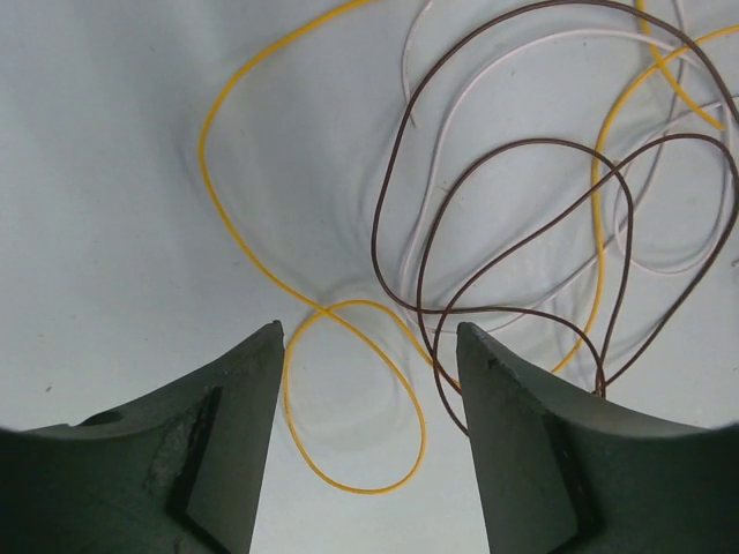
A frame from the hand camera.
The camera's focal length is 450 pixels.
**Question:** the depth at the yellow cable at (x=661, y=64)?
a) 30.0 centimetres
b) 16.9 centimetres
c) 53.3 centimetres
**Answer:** b)

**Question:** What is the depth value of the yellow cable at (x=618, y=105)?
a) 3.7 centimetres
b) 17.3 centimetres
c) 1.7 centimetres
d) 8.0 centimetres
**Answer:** b)

